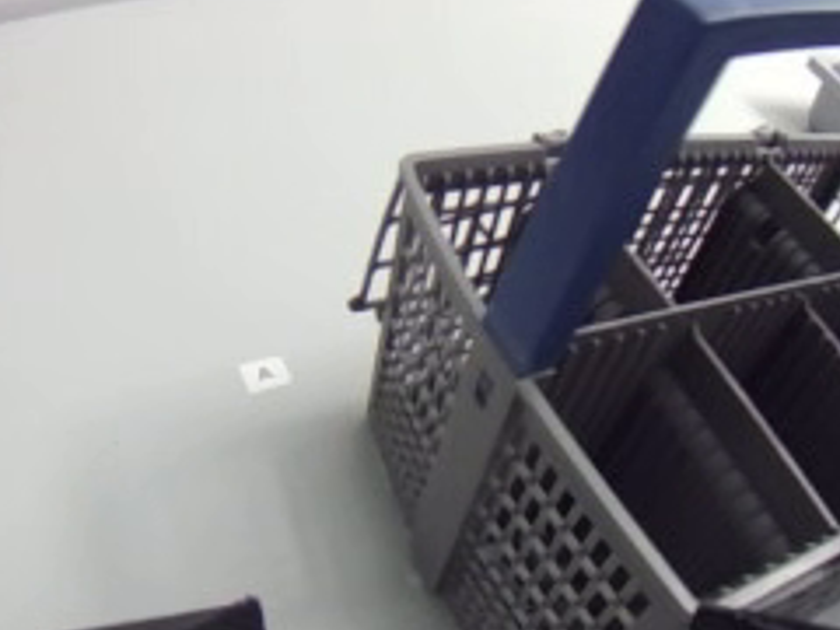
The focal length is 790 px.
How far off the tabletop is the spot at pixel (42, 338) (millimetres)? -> Approx. 0 mm.
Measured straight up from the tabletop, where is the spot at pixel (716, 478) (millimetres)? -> Approx. 77 mm.
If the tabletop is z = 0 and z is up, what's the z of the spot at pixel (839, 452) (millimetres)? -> Approx. 76 mm.
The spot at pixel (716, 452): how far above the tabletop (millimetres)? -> Approx. 81 mm.
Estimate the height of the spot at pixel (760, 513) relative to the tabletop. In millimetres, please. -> Approx. 79 mm.
